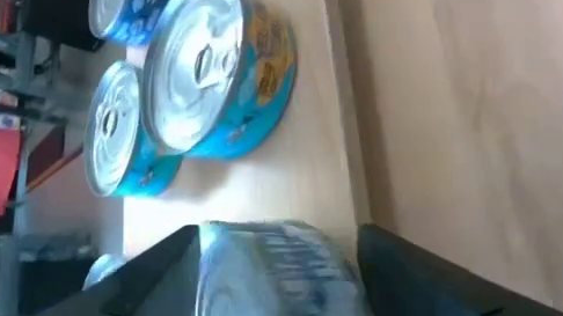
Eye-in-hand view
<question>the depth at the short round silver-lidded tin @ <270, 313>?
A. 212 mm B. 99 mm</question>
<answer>B</answer>
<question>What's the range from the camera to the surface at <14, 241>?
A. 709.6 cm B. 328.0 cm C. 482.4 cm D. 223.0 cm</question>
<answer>D</answer>
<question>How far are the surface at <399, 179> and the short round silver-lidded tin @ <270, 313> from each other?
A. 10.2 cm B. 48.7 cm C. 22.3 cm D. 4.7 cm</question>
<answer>A</answer>
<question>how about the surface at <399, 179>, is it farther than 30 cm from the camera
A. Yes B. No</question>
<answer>B</answer>
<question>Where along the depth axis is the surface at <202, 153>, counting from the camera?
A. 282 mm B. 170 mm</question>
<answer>B</answer>
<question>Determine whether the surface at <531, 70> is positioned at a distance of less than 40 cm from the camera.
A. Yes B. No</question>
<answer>A</answer>
